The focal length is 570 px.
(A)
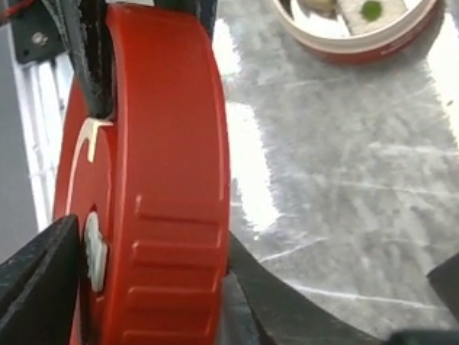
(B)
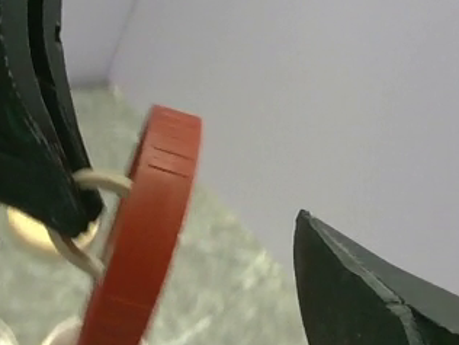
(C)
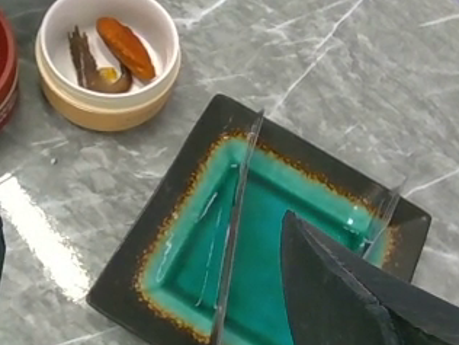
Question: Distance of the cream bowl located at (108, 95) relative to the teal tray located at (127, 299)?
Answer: Somewhere around 5.8 in.

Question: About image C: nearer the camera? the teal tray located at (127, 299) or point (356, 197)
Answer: That's the teal tray located at (127, 299).

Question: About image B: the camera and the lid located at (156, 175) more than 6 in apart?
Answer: Yes.

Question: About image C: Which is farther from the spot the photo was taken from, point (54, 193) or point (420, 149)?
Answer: Point (420, 149) lies farther out.

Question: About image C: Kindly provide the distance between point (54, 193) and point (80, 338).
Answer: Around 4.4 in, point to point.

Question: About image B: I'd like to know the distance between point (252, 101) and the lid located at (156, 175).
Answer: 25.6 in

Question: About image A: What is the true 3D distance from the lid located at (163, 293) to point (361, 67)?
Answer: It comes to 14.3 in.

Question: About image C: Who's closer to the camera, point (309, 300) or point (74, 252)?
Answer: I'd say point (309, 300).

